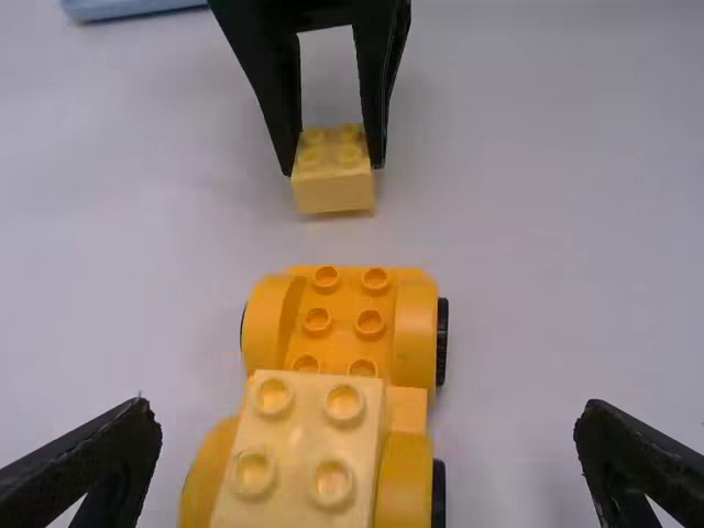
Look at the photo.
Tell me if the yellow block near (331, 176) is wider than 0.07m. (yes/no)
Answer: No.
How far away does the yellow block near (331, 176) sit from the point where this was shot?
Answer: ~0.170m.
